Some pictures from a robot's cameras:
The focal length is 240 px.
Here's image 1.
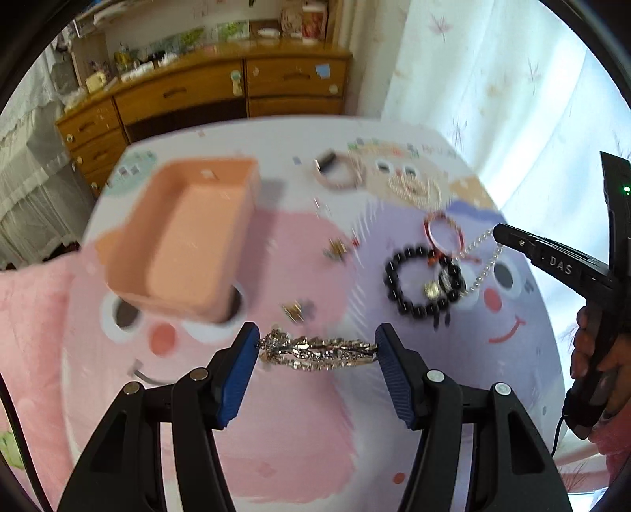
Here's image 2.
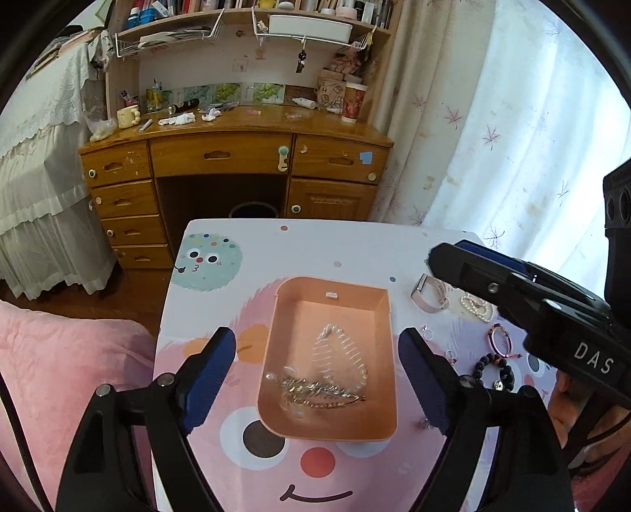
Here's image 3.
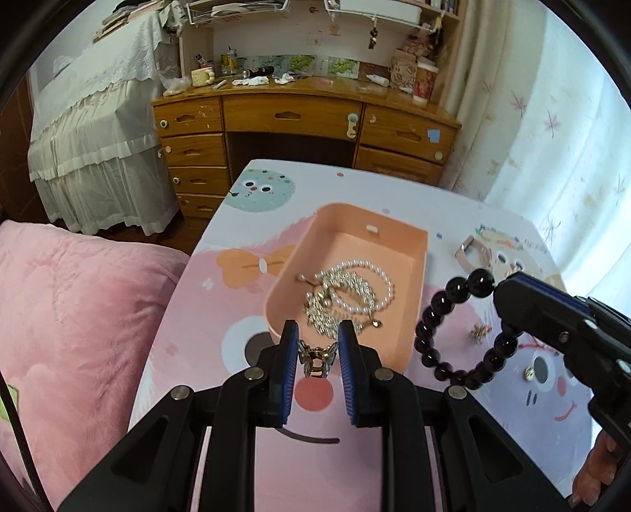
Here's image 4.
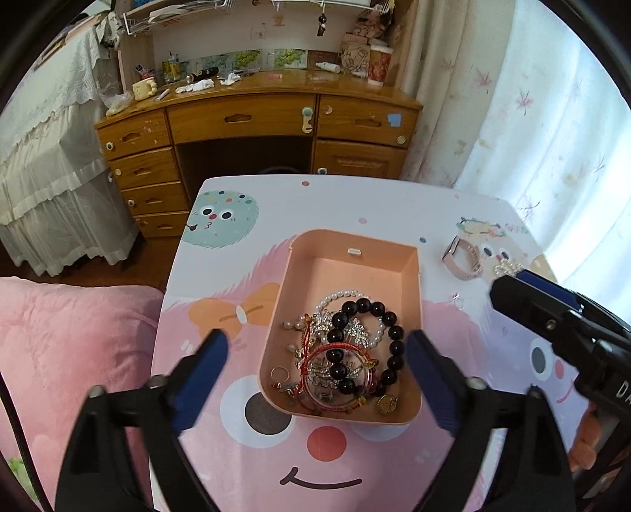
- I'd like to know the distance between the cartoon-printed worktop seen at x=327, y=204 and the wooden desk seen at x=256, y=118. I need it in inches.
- The cartoon-printed worktop seen at x=327, y=204 and the wooden desk seen at x=256, y=118 sit about 20.2 inches from each other.
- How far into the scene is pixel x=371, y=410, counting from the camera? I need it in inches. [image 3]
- The depth of pixel x=371, y=410 is 2.6 inches.
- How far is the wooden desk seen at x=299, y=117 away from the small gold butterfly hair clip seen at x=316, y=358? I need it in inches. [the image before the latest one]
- The vector from the wooden desk seen at x=299, y=117 to the small gold butterfly hair clip seen at x=316, y=358 has a length of 31.6 inches.
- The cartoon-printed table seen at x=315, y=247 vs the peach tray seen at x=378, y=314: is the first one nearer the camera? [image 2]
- no
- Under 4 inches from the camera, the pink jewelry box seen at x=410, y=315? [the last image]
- no
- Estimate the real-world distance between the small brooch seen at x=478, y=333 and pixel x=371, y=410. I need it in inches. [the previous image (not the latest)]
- As the crow flies, the small brooch seen at x=478, y=333 to pixel x=371, y=410 is 9.0 inches.
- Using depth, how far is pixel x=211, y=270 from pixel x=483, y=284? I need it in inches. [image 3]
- As the crow flies, pixel x=211, y=270 to pixel x=483, y=284 is 10.3 inches.
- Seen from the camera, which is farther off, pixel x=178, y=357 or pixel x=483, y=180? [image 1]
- Of pixel x=178, y=357 and pixel x=483, y=180, the more distant from the viewpoint is pixel x=483, y=180.
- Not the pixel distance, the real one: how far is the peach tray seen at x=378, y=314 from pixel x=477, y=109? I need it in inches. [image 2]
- A string stretched from the peach tray seen at x=378, y=314 to pixel x=477, y=109 would measure 20.2 inches.
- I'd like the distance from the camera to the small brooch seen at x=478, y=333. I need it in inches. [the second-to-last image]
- The distance between the camera and the small brooch seen at x=478, y=333 comes out to 8.7 inches.
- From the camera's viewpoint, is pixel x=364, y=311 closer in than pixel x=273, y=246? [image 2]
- yes
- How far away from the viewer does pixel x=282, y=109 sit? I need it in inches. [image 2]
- Pixel x=282, y=109 appears at a camera distance of 34.3 inches.
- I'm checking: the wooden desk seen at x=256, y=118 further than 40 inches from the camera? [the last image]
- no
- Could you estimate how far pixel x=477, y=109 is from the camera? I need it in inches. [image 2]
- The depth of pixel x=477, y=109 is 14.5 inches.
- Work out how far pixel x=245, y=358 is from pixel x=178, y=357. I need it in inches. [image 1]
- The distance from pixel x=245, y=358 to pixel x=178, y=357 is 5.6 inches.
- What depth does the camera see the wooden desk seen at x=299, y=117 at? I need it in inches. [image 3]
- From the lens, the wooden desk seen at x=299, y=117 is about 27.7 inches away.
